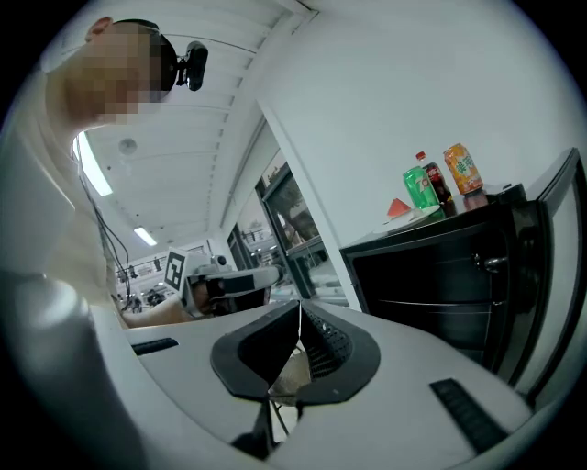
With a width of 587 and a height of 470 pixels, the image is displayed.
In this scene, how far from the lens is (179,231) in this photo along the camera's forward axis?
3.271 m

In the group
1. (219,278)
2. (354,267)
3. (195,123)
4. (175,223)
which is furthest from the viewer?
(175,223)

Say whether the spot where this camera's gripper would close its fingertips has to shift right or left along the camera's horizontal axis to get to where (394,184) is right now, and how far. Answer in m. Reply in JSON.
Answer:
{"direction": "right", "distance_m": 0.405}

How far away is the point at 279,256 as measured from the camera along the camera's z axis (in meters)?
1.981

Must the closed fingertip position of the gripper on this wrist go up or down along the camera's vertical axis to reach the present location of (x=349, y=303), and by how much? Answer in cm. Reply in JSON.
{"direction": "down", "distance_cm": 38.7}

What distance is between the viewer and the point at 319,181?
78.8cm

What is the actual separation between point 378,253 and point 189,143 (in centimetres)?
238.2

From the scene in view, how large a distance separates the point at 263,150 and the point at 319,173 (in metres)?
1.085

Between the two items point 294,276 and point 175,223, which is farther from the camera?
point 175,223

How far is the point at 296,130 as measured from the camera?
798mm

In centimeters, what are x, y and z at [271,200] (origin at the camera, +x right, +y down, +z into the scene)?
(-38.0, -43.8, 173.2)

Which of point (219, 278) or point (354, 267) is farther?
point (354, 267)

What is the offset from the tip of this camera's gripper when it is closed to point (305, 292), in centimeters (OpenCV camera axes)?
(7.4, 68.1, 158.5)

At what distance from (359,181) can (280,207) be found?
3.814ft

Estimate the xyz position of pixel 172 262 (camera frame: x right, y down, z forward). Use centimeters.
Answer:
(-19.1, 4.1, 16.2)

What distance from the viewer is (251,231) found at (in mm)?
2415

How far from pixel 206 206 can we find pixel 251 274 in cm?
370.6

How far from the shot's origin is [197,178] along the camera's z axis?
2072mm

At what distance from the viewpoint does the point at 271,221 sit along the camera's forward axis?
174.2cm

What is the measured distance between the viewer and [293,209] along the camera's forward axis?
58.74 inches

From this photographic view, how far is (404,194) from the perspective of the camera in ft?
1.592

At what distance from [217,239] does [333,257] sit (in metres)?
3.941

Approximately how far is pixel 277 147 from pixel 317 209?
93.3 cm

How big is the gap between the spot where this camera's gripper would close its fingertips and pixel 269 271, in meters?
0.073

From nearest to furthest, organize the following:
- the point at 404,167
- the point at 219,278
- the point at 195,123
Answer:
the point at 219,278
the point at 404,167
the point at 195,123

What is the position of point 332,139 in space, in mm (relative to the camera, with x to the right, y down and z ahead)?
(170, -511, 648)
